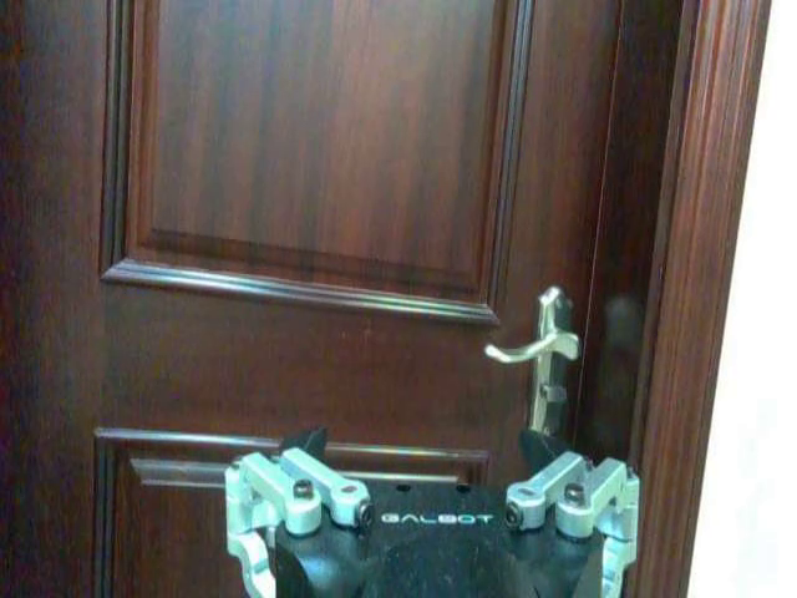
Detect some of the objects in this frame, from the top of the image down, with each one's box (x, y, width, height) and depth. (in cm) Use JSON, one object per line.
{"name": "brown wooden door", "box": [14, 0, 607, 596], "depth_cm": 44.6}
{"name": "silver door handle", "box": [484, 287, 96, 148], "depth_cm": 49.7}

